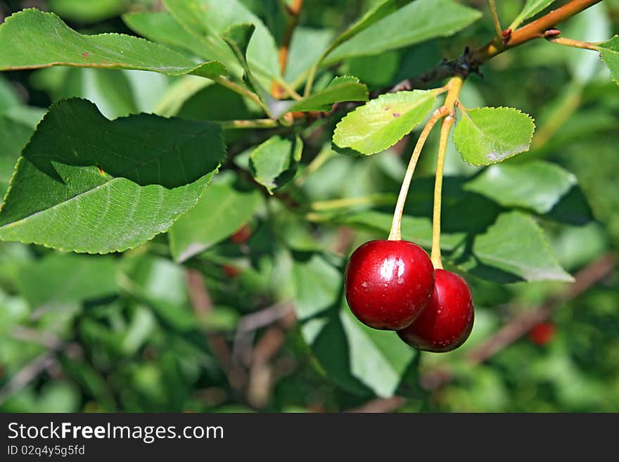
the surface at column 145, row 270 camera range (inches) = 13.9
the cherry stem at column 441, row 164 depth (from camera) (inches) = 7.6
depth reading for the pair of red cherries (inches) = 7.5
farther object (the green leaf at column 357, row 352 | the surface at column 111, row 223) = green leaf at column 357, row 352
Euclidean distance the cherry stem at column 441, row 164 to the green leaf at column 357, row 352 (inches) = 3.5
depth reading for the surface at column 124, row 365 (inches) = 15.3
